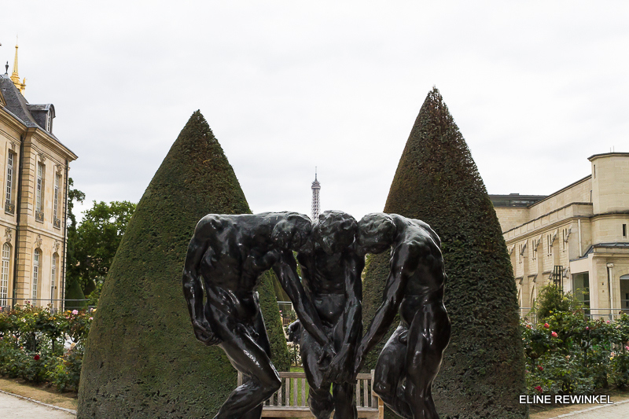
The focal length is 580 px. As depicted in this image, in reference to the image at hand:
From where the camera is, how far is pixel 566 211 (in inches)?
1651

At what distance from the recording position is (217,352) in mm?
6730

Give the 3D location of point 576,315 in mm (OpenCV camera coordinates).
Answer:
(4669, 1890, 10336)

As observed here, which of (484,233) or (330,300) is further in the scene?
(484,233)

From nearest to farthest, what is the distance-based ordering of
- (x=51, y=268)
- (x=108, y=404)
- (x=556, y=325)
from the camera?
(x=108, y=404) < (x=556, y=325) < (x=51, y=268)

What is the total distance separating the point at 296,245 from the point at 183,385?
325 centimetres

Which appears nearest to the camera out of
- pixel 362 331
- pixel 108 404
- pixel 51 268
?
pixel 362 331

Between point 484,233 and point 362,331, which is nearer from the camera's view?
point 362,331

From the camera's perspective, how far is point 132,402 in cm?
662

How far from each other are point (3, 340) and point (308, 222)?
1002cm

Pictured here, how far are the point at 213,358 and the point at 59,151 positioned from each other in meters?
34.6

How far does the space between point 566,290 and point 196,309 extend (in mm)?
41431

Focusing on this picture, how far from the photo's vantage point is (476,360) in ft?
21.9

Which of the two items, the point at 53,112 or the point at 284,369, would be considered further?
the point at 53,112

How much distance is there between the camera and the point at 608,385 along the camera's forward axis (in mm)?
10227

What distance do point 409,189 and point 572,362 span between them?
15.0 feet

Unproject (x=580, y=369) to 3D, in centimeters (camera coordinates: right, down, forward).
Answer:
(443, 266, 967)

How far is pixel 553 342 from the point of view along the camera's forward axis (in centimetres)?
929

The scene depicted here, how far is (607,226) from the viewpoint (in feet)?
130

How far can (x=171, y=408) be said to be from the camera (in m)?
6.61

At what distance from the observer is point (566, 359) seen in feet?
31.2

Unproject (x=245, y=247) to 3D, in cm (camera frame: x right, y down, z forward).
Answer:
(-52, 28, 436)

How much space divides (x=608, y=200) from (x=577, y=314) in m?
33.6
